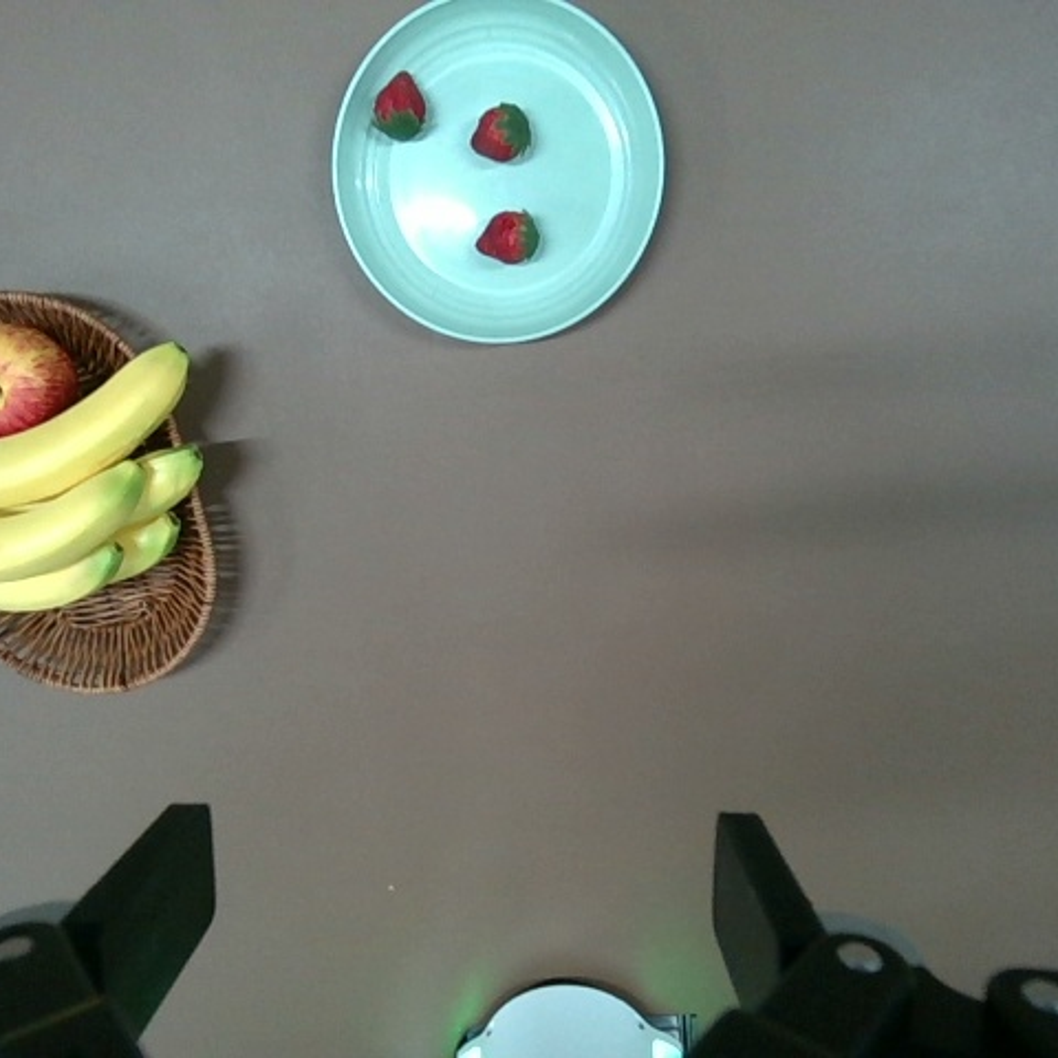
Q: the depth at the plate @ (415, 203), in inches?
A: Estimated at 20.9 inches.
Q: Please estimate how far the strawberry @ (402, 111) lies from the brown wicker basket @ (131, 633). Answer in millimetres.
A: Roughly 404 millimetres.
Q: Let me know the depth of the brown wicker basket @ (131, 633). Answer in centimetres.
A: Depth: 62.1 centimetres.
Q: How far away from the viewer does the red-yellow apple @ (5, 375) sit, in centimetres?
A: That's 51.1 centimetres.
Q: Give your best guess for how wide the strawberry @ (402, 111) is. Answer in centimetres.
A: About 3.1 centimetres across.
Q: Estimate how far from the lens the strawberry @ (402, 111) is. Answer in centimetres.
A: About 49.6 centimetres.
